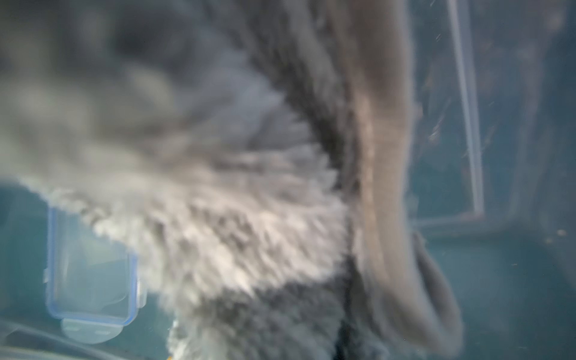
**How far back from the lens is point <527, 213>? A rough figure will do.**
8 in.

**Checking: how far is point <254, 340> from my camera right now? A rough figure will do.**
3 in.

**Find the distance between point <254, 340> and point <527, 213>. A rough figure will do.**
12 in.

